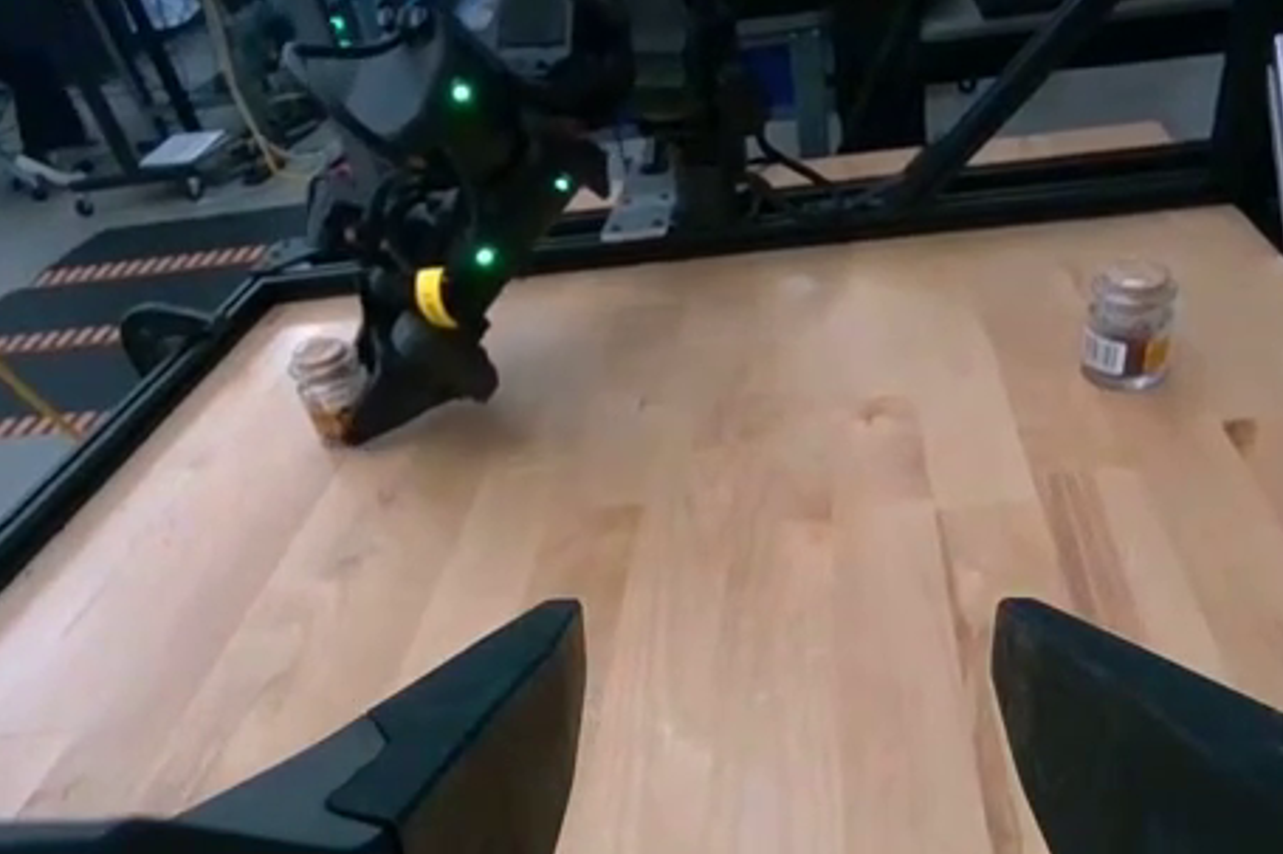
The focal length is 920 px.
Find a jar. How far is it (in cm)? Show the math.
Pixel: (1126, 345)
Edge pixels: (1120, 386), (1138, 261)
Size in pixels = sqrt((1138 - 1120)**2 + (386 - 261)**2) = 126 px
Physical size ~ 6.3 cm
Distance from the camera = focal length * physical size / size in pixels = 920 * 6.3 / 126 = 46.0 cm
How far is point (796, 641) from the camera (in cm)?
37.5
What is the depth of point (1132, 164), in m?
0.660
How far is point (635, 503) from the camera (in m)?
0.463
